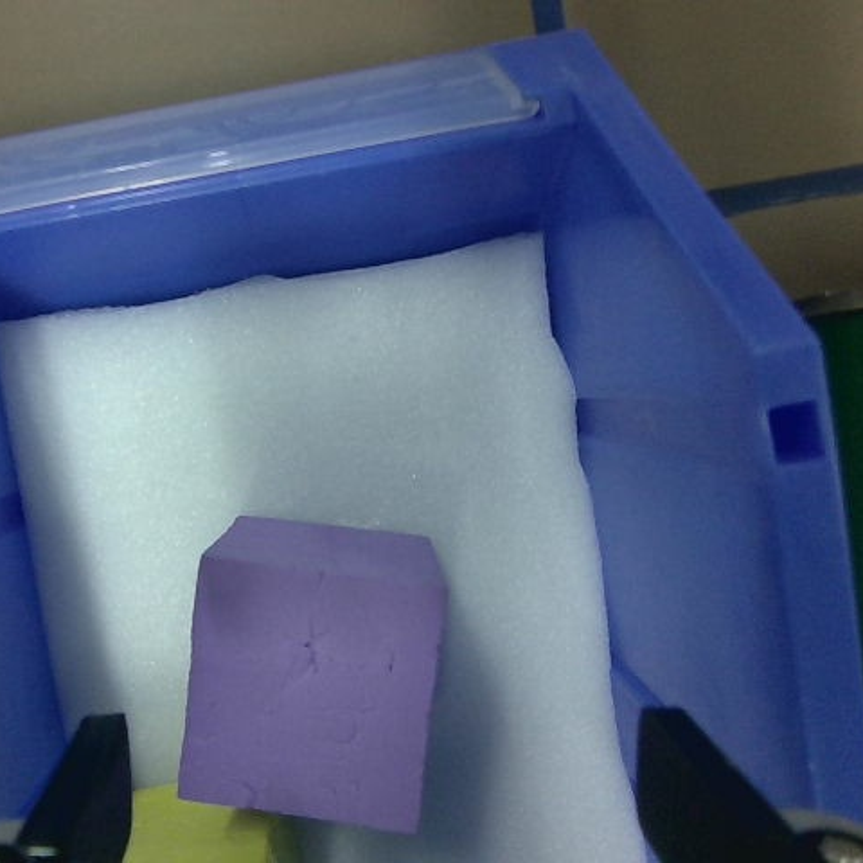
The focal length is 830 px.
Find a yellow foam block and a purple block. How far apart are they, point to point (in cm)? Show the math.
Yellow foam block: at (182, 831), depth ≈ 22.9 cm
Purple block: at (317, 628), depth ≈ 19.4 cm
Offset across the image ≈ 7.4 cm
Depth offset = 22.9 - 19.4 = 3.5 cm
Total distance = √(offset across the image² + depth offset²) = √(7.4² + 3.5²) = 8.2 cm
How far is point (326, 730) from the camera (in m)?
0.194
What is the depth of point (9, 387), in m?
0.255
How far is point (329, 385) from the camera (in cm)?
25.2
